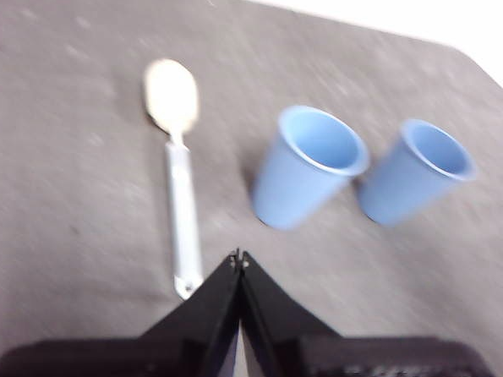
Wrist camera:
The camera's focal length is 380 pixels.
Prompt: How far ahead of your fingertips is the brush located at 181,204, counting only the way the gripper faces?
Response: 21 cm

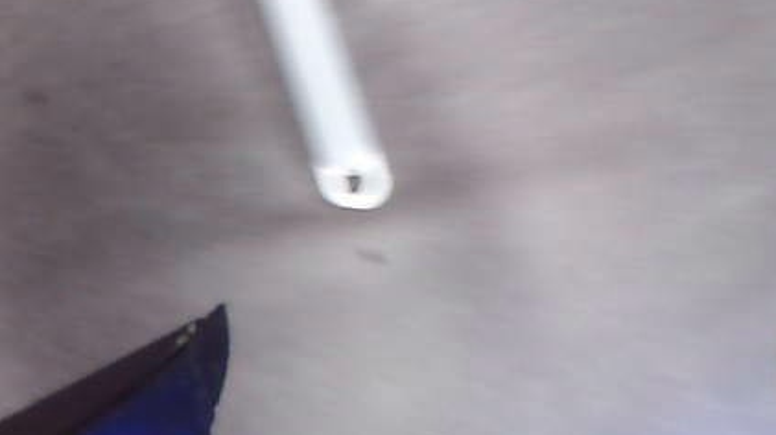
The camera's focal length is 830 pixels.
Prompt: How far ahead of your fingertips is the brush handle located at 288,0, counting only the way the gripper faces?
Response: 20 cm

